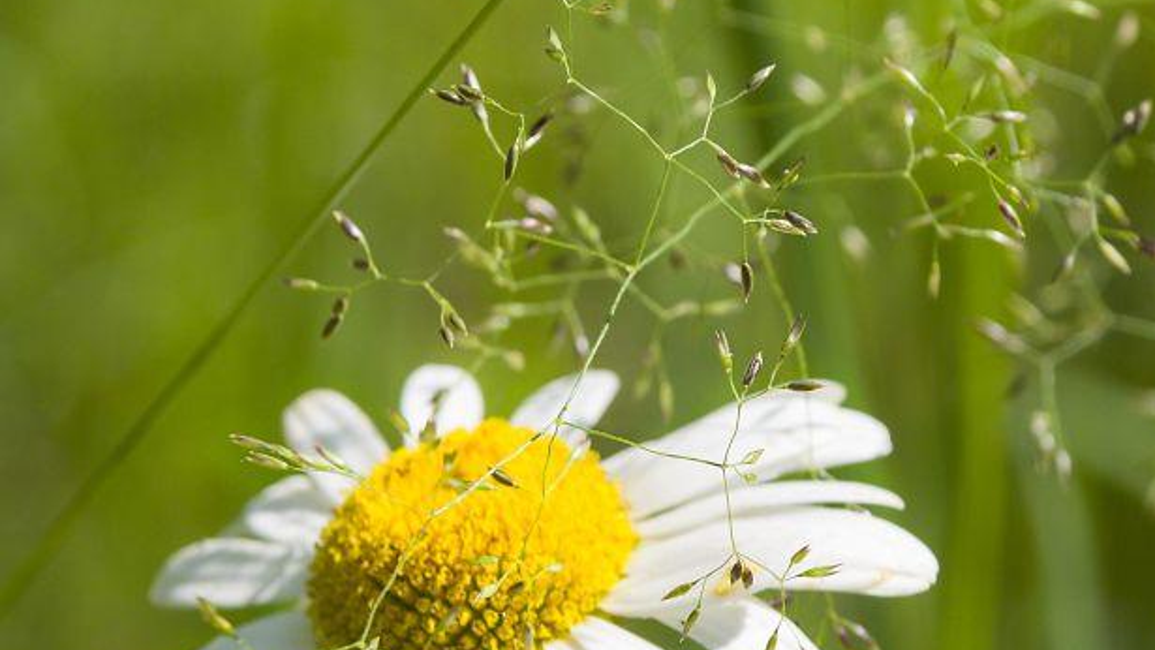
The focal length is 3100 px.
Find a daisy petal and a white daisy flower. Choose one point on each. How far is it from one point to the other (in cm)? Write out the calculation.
Daisy petal: pixel (776, 555), depth ≈ 14.2 cm
White daisy flower: pixel (508, 635), depth ≈ 14.2 cm
Offset in the image plane ≈ 1.3 cm
Depth offset = 14.2 - 14.2 = 0.0 cm
Straight-line distance = √(offset in the image plane² + depth offset²) = √(1.3² + 0.0²) = 1.3 cm
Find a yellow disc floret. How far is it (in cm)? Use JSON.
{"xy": [470, 547], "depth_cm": 14.2}
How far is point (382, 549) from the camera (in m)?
0.14
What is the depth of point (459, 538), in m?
0.14
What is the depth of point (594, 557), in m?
0.15
